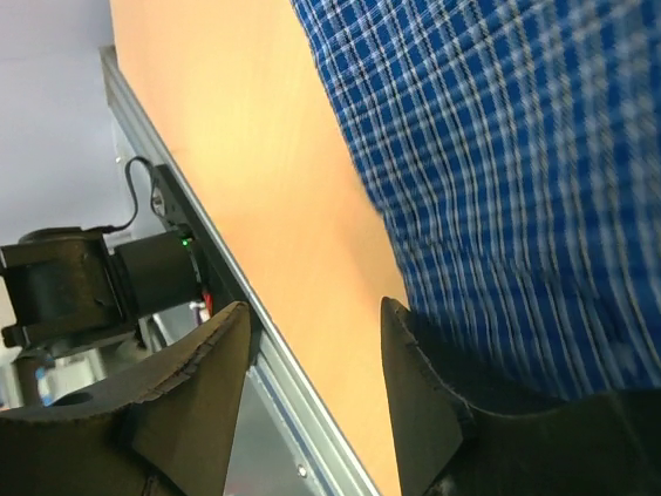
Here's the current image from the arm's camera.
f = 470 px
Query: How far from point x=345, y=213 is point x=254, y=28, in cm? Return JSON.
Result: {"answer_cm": 9.8}
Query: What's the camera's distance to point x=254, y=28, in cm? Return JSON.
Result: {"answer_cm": 21.4}
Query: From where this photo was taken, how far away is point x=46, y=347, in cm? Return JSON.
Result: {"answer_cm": 30.5}
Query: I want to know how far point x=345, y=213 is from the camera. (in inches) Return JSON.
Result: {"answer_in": 7.7}
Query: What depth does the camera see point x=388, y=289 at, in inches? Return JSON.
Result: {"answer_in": 7.2}
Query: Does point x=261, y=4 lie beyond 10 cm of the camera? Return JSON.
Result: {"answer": true}
